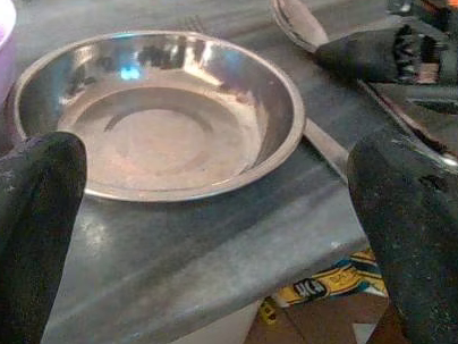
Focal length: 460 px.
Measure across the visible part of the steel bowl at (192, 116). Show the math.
Physical size ≈ 13.6 cm
Edge pixels: (11, 116), (304, 116)
Apparent size = 304 - 11 = 293 px
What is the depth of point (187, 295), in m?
0.174
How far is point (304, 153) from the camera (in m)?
0.241
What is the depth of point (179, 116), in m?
0.258
